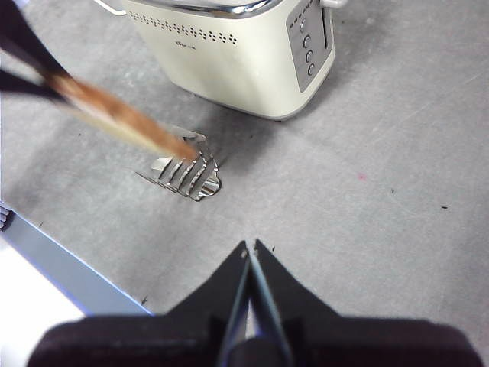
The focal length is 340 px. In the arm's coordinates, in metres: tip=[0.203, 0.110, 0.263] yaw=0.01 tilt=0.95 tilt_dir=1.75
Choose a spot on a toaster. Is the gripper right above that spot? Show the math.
Toaster: at (238, 53)
Going straight down, the gripper lands at: (306, 351)
Offset right in the picture ≈ -0.041 m
Offset up in the picture ≈ 0.270 m
Picture right, in the arm's axes = (cos(yaw), sin(yaw)) = (cos(0.01), sin(0.01)) = (1.000, 0.010)
Picture up, in the arm's axes = (-sin(yaw), cos(yaw)) = (-0.010, 1.000)
Move = offset right × picture right + offset up × picture up = -0.041 × (1.000, 0.010) + 0.270 × (-0.010, 1.000) = (-0.044, 0.270) m
Goal = tip + move = (0.203, 0.110) + (-0.044, 0.270) = (0.159, 0.380) m
Length of the move = √((-0.044)² + 0.270²) = 0.274 m
Lined up (within 0.02 m)? 0.274 ≥ 0.02, so no
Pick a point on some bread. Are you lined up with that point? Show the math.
Bread: at (123, 118)
Going straight down, the gripper lands at: (306, 351)
Offset right in the picture ≈ -0.112 m
Offset up in the picture ≈ 0.138 m
Picture right, in the arm's axes = (cos(yaw), sin(yaw)) = (cos(0.01), sin(0.01)) = (1.000, 0.010)
Picture up, in the arm's axes = (-sin(yaw), cos(yaw)) = (-0.010, 1.000)
Move = offset right × picture right + offset up × picture up = -0.112 × (1.000, 0.010) + 0.138 × (-0.010, 1.000) = (-0.113, 0.137) m
Goal = tip + move = (0.203, 0.110) + (-0.113, 0.137) = (0.090, 0.247) m
Length of the move = √((-0.113)² + 0.137²) = 0.178 m
Lined up (within 0.02 m)? 0.178 ≥ 0.02, so no
